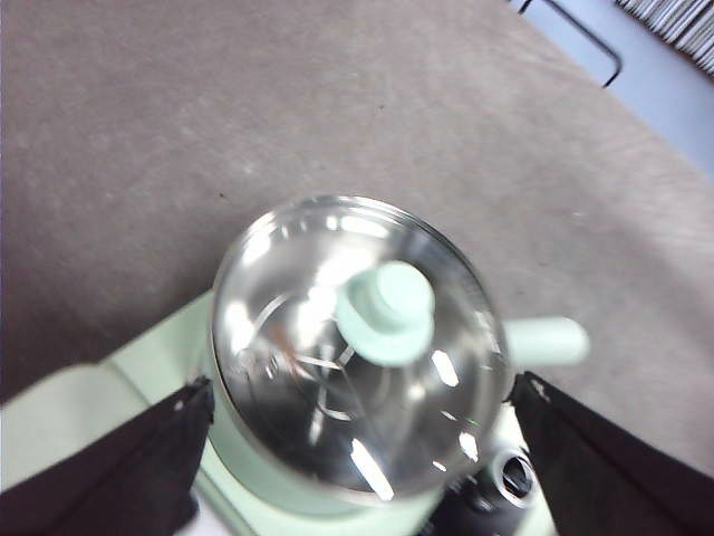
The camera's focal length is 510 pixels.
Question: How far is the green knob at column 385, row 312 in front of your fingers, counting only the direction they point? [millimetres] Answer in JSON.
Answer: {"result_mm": 97}

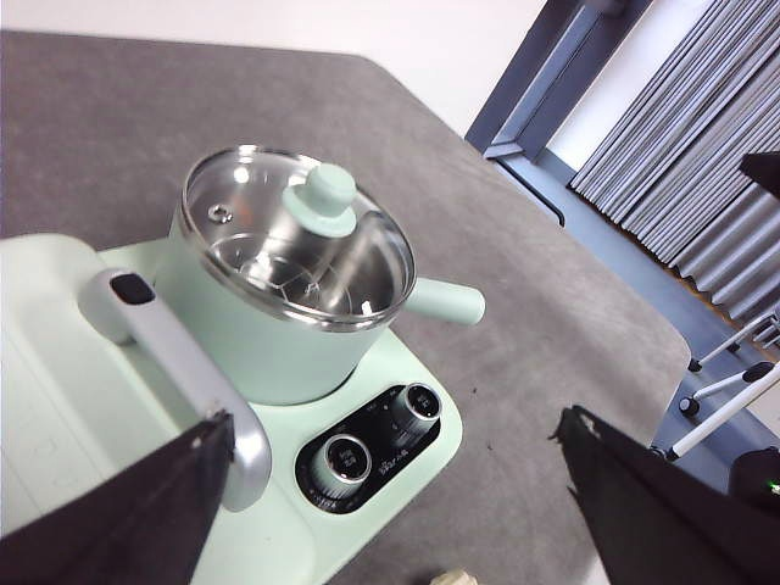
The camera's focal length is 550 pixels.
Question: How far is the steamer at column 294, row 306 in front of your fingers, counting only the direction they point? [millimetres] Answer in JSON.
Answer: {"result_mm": 178}

